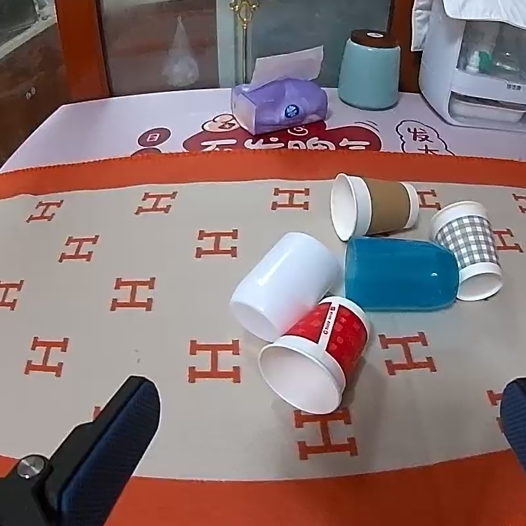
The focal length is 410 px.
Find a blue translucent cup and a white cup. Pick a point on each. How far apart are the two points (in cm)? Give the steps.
Blue translucent cup: at (402, 275), depth: about 36.2 cm
White cup: at (285, 285), depth: about 34.2 cm
Difference across the image: about 10.3 cm
Depth difference = 36.2 - 34.2 = 2.0 cm
Straight-line distance = sqrt(difference across the image^2 + depth difference^2) = sqrt(10.3^2 + 2.0^2) = 10.5 cm
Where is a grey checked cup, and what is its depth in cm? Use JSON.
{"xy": [466, 250], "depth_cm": 38.5}
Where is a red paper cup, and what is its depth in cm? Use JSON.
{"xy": [318, 354], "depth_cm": 28.0}
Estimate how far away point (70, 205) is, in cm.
47.1
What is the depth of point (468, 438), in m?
0.305
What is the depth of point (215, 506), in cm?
25.5
